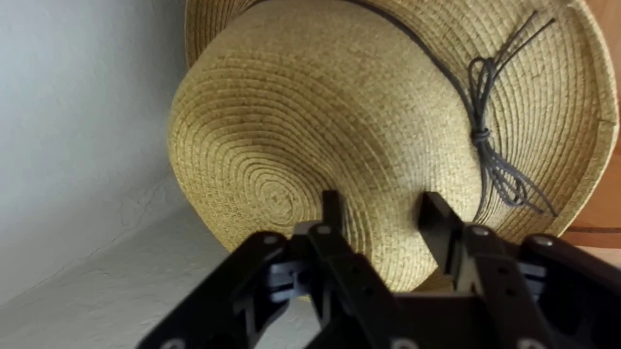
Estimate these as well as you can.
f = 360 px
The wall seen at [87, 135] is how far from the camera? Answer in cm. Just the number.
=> 32.6
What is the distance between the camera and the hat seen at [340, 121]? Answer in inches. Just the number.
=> 5.9
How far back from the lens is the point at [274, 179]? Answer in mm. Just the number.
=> 174
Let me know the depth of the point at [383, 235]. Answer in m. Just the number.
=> 0.161
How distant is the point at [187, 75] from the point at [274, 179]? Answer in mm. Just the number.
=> 70
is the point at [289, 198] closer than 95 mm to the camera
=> No
